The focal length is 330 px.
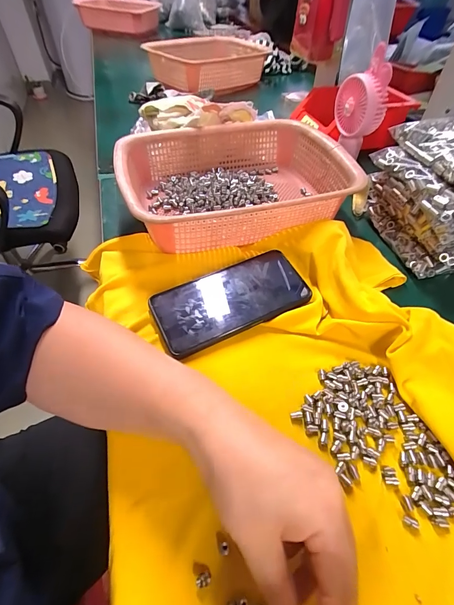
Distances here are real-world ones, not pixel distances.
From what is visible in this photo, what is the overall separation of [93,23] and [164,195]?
1.21m

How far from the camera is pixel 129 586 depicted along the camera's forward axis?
20.7 cm

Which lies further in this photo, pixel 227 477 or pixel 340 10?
pixel 340 10

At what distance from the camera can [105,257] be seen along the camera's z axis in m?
0.40

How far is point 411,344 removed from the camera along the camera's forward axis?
0.31 metres

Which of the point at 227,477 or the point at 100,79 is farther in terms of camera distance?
the point at 100,79

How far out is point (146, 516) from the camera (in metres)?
0.23

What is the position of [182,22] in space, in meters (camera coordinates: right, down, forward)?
(-0.167, -1.059, 1.234)

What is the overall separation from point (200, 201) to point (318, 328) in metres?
0.24

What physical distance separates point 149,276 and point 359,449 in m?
0.27

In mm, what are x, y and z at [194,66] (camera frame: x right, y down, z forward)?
(-69, -504, 698)

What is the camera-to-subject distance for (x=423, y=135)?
0.37 m

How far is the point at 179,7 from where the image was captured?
1.23m

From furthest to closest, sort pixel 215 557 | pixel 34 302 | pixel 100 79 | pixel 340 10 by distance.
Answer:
pixel 100 79
pixel 340 10
pixel 34 302
pixel 215 557

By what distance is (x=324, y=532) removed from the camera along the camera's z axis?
16.3 cm

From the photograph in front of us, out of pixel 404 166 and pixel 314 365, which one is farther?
pixel 404 166

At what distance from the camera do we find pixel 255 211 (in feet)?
1.17

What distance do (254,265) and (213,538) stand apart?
0.26 meters

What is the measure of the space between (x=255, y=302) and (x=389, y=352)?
136 mm

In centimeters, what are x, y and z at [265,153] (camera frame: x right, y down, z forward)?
(6.2, -24.2, 52.8)

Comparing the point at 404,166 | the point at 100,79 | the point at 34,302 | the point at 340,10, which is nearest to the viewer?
the point at 34,302

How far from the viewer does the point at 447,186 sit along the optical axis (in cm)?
33.8

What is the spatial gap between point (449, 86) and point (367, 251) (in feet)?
0.69
